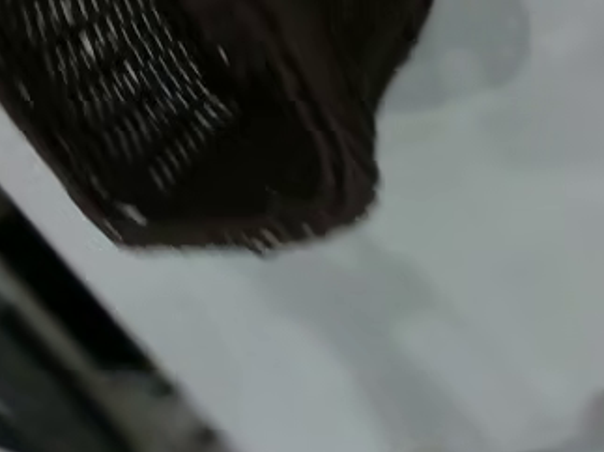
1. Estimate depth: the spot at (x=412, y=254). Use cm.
Approximately 60.0 cm
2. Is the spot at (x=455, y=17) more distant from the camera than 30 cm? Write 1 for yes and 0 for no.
1
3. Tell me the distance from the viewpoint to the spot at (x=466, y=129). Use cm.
Approximately 50.4 cm
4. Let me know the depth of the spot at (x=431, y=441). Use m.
Approximately 0.725 m
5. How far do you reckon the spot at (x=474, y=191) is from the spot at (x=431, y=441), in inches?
Approximately 9.9 in
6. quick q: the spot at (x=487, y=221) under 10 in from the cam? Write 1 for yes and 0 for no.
0
